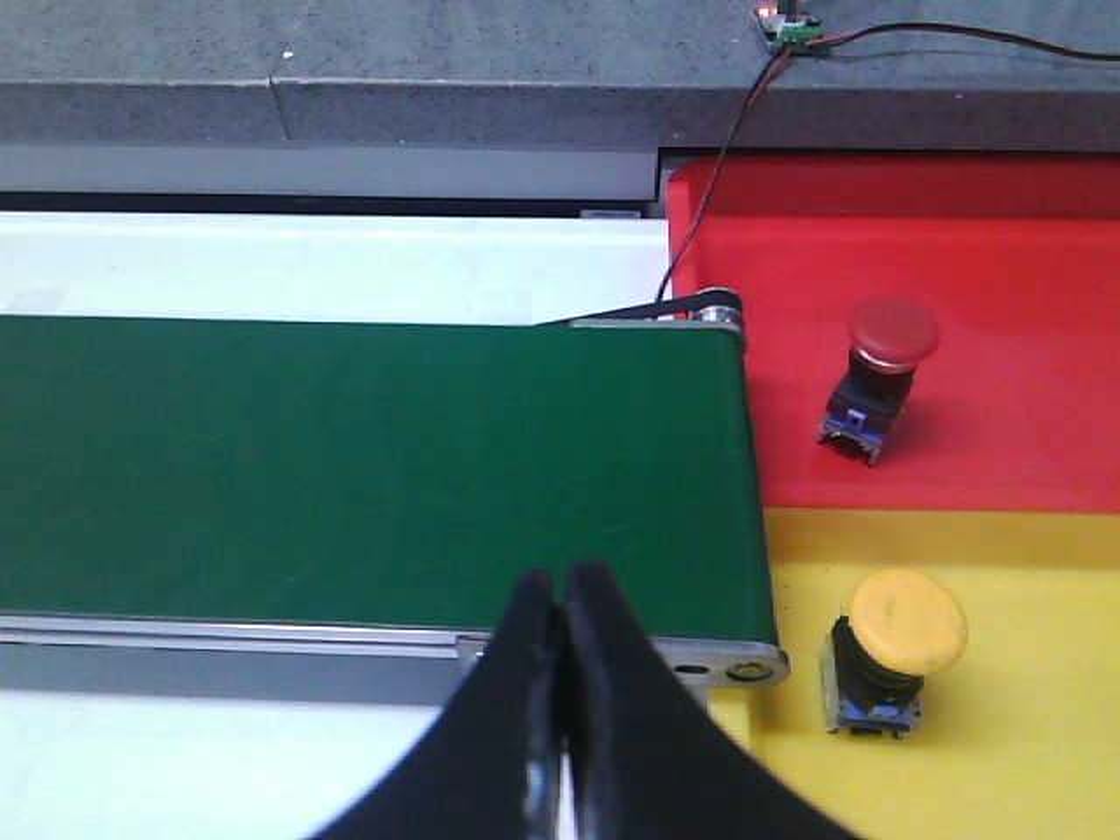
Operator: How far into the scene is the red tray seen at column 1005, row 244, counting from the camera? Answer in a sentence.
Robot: The red tray seen at column 1005, row 244 lies at roughly 52.1 centimeters from the camera.
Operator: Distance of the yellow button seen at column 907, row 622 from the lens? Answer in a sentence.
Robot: From where the picture was taken, the yellow button seen at column 907, row 622 is about 29.0 centimeters away.
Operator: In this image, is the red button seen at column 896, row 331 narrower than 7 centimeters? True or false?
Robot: true
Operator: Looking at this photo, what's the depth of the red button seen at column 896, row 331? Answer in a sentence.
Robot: The red button seen at column 896, row 331 appears at a camera distance of 36.9 centimeters.
